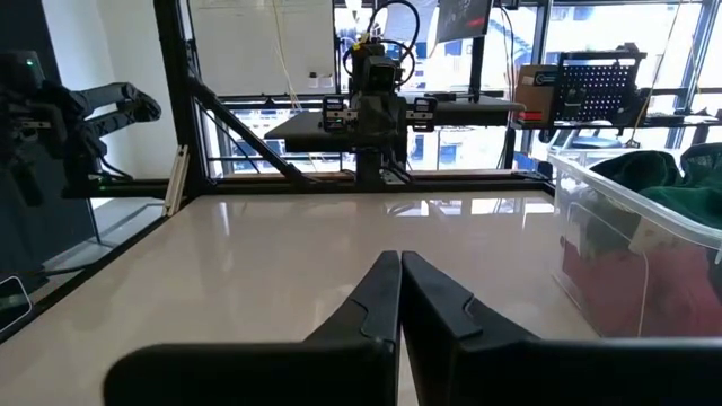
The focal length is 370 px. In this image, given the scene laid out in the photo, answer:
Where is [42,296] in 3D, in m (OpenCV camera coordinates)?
(-0.357, 0.098, 0.406)

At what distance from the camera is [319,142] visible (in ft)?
3.453

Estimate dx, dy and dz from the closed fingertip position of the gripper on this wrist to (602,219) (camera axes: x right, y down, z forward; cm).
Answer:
(20.5, -0.6, 23.1)

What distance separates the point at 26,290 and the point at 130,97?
1.204 ft

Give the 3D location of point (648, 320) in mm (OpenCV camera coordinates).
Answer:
(216, 88, 286)

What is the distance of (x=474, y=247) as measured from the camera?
534 millimetres

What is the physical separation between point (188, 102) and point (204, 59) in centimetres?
245.9

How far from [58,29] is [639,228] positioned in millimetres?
3156

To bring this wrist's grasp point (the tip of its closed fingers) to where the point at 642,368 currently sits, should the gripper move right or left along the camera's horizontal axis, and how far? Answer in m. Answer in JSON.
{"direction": "right", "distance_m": 0.018}

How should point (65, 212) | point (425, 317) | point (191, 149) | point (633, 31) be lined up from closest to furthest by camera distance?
point (425, 317), point (191, 149), point (65, 212), point (633, 31)

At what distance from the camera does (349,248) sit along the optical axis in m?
0.533

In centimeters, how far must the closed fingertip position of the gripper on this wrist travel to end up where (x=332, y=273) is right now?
37.0

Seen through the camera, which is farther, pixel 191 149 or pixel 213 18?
pixel 213 18

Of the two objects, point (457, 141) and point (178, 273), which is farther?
point (457, 141)

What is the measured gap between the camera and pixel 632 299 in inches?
11.98

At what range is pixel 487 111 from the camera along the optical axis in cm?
107.1

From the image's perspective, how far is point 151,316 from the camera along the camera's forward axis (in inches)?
15.25

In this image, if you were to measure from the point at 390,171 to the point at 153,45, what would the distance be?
9.118ft

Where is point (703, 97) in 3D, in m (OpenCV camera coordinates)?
(2.873, -0.933, 3.183)

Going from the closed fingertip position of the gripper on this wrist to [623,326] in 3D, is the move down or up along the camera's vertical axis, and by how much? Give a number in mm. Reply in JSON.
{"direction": "down", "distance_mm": 85}

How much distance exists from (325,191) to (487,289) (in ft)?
1.358

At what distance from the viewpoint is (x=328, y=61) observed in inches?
107.98

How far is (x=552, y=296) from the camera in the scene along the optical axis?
0.424m

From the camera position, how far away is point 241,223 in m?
0.613

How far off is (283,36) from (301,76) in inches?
11.68

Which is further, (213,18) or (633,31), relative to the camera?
(633,31)

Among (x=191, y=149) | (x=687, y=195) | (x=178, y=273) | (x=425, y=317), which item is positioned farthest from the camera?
(x=191, y=149)
